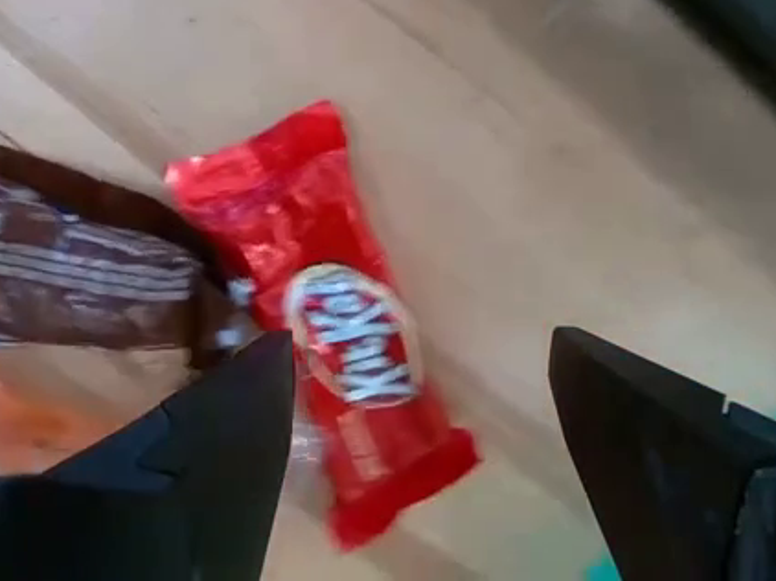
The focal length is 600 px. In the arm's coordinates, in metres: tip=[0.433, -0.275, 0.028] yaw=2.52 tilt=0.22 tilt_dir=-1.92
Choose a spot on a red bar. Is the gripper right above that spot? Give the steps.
Red bar: at (342, 333)
Where the gripper would land: (430, 312)
Error right in the picture ≈ -0.019 m
Error up in the picture ≈ -0.001 m
Picture right, in the arm's axes = (cos(yaw), sin(yaw)) = (cos(2.52), sin(2.52)) = (-0.813, 0.582)
Picture up, in the arm's axes = (-sin(yaw), cos(yaw)) = (-0.582, -0.813)
Move = error right × picture right + error up × picture up = -0.019 × (-0.813, 0.582) + (-0.001) × (-0.582, -0.813) = (0.016, -0.010) m
New position = tip + move = (0.433, -0.275) + (0.016, -0.010) = (0.449, -0.285) m
Length of the move = √(0.016² + (-0.010)²) = 0.019 m
Lined up (within 0.02 m)? 0.019 < 0.02, so yes
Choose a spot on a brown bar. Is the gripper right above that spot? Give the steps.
Brown bar: at (26, 263)
Where the gripper would land: (430, 312)
Error right in the picture ≈ -0.077 m
Error up in the picture ≈ 0.015 m
Picture right, in the arm's axes = (cos(yaw), sin(yaw)) = (cos(2.52), sin(2.52)) = (-0.813, 0.582)
Picture up, in the arm's axes = (-sin(yaw), cos(yaw)) = (-0.582, -0.813)
Move = error right × picture right + error up × picture up = -0.077 × (-0.813, 0.582) + 0.015 × (-0.582, -0.813) = (0.054, -0.057) m
New position = tip + move = (0.433, -0.275) + (0.054, -0.057) = (0.487, -0.332) m
Length of the move = √(0.054² + (-0.057)²) = 0.079 m
Lined up (within 0.02 m)? 0.079 ≥ 0.02, so no
